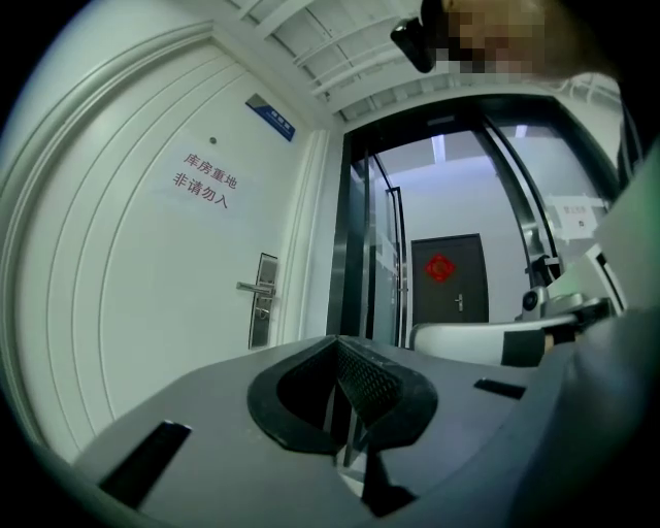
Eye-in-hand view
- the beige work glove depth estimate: Can't see any beige work glove.
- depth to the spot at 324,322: 28.5 in.
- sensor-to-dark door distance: 98.3 in.
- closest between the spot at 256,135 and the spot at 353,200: The spot at 256,135.
